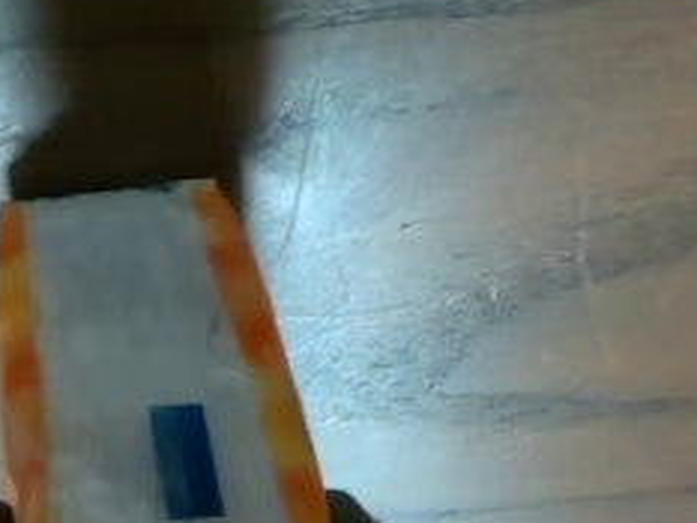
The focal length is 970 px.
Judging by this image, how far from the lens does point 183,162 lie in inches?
4.30

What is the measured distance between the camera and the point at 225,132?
107mm

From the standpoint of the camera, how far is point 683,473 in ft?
0.539

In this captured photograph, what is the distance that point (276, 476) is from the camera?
85 mm

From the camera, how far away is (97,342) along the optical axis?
0.304 feet

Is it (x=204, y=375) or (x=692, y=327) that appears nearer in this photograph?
(x=204, y=375)

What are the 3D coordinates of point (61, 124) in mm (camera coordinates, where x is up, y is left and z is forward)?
(15, 31, 103)

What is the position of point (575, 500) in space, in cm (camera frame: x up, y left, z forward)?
(-3.8, -3.5, 16.5)

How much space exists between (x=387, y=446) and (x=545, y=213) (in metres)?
0.046

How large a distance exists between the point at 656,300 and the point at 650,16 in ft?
0.141

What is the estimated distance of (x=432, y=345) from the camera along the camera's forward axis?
0.445 ft

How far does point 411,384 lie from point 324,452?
0.060ft

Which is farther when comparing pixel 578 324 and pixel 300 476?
pixel 578 324

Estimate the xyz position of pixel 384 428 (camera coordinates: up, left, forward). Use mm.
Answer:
(-24, -5, 146)

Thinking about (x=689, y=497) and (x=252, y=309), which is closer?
(x=252, y=309)

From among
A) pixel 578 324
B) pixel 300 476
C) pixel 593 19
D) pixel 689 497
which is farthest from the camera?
pixel 689 497

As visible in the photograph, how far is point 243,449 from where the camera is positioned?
0.087m

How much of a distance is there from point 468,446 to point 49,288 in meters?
0.077

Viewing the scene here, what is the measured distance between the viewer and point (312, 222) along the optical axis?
118 millimetres

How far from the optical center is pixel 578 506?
6.56 inches

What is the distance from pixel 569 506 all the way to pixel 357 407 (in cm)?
4.5

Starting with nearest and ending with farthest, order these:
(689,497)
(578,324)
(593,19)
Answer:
(593,19)
(578,324)
(689,497)

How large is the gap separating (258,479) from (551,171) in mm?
55
